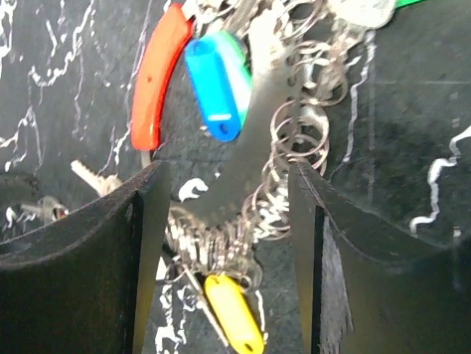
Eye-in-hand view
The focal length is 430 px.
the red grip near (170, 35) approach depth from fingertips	0.081 m
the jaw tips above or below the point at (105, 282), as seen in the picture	Above
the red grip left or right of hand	Left
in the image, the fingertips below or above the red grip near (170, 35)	Below
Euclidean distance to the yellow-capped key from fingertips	0.101 m
